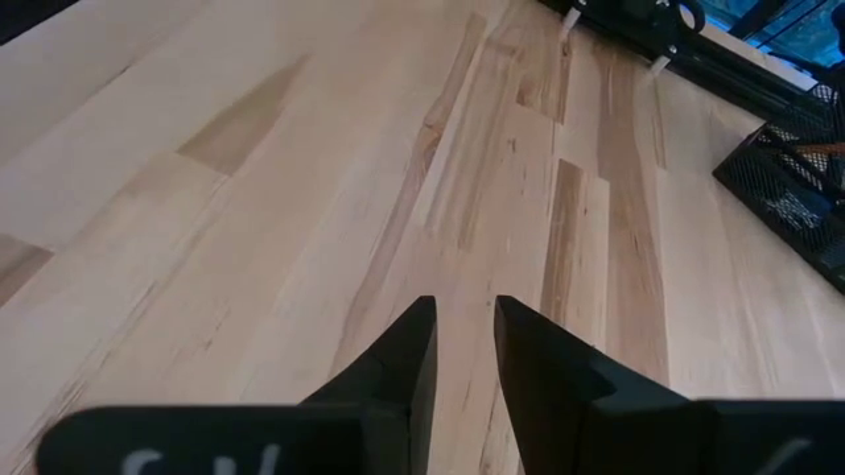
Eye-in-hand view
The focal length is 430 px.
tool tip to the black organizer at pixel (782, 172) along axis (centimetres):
26.3
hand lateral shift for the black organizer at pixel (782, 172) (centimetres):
28.7 right
